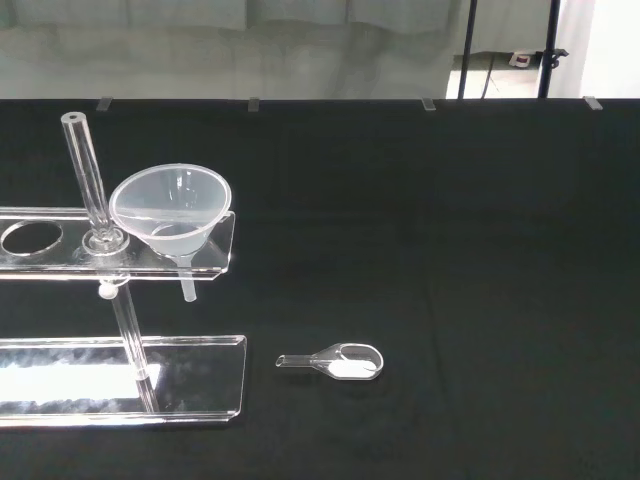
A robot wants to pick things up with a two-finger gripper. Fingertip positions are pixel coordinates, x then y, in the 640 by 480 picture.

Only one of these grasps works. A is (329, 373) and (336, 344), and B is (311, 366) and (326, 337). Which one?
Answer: A

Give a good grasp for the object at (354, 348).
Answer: [[311, 346], [393, 376]]

